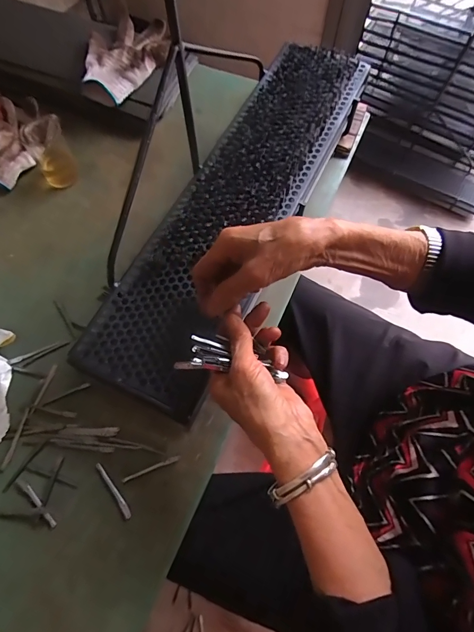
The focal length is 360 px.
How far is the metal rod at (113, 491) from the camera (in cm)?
38.7
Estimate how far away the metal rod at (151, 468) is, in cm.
41.3
